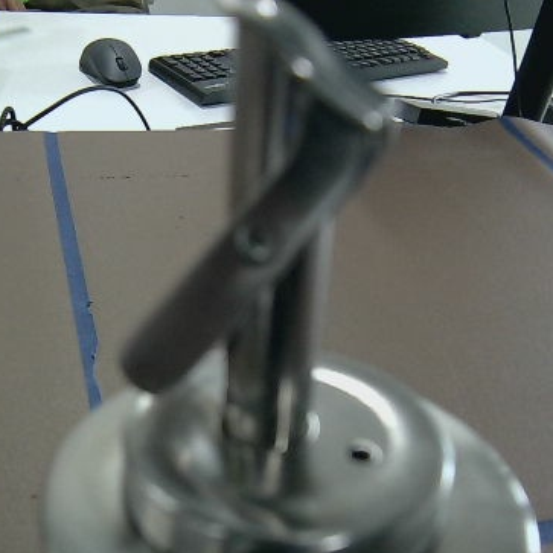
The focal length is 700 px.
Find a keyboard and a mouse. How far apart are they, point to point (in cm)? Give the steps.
Keyboard: at (200, 75), depth ≈ 91.2 cm
Mouse: at (108, 60), depth ≈ 91.1 cm
Gap across the image ≈ 12.0 cm
Depth gap = 91.2 − 91.1 = 0.1 cm
Total distance = √(gap across the image² + depth gap²) = √(12.0² + 0.1²) = 12.0 cm
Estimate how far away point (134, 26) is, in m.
1.103
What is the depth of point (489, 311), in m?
0.414
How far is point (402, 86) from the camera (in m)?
1.003
